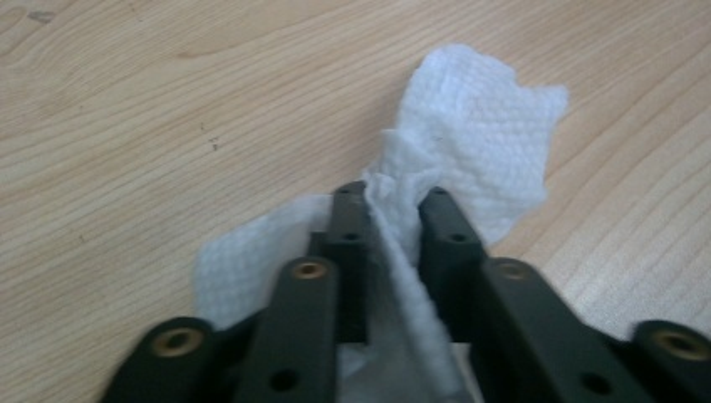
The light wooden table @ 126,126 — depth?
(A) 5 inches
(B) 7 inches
A

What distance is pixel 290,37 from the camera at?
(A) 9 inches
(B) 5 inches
B

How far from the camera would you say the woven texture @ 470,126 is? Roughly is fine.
4 inches

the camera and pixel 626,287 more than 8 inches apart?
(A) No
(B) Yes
A

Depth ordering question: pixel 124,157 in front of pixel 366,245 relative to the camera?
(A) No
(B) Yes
A

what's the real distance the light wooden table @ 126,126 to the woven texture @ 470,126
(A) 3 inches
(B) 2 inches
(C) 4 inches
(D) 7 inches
C

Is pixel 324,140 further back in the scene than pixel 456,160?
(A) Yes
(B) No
A

